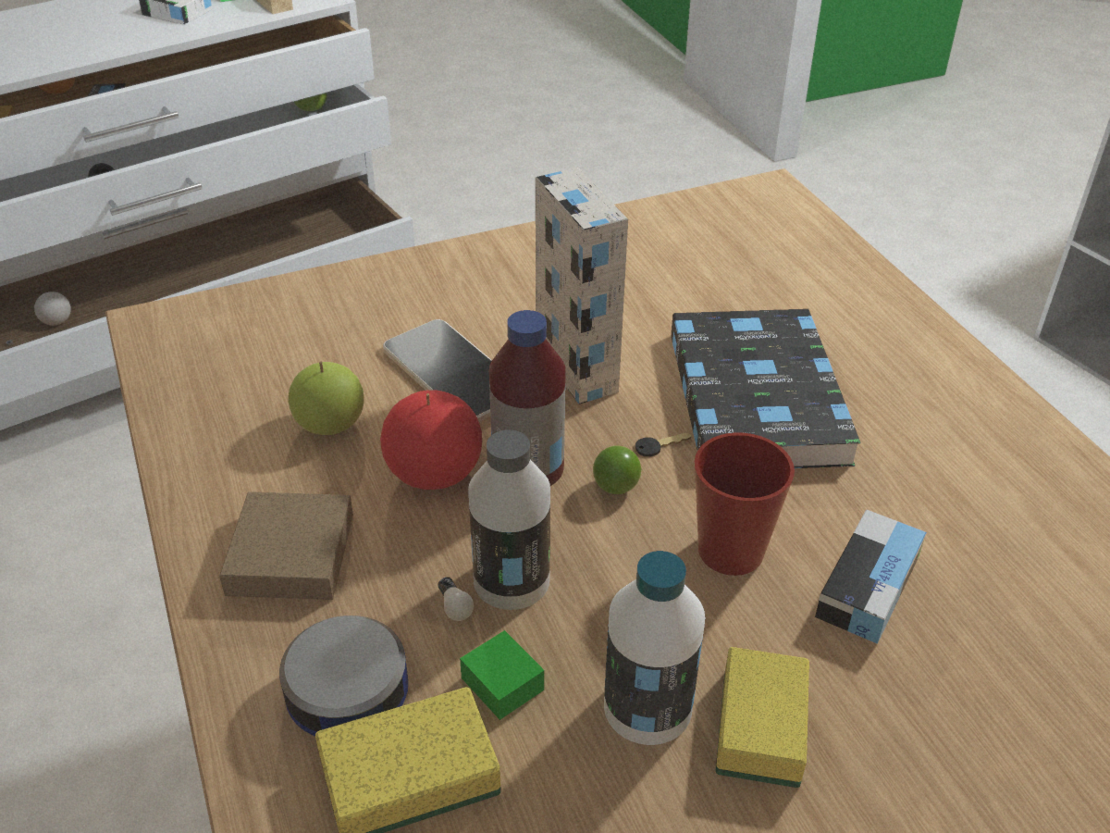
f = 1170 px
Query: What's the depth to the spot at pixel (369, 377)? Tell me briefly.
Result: Its depth is about 1078 mm.
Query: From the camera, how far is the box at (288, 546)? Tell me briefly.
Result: 885 mm from the camera.
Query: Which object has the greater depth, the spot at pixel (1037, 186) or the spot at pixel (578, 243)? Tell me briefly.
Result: The spot at pixel (1037, 186) is further away.
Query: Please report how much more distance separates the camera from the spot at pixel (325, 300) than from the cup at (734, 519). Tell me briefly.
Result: It's 322 mm farther away.
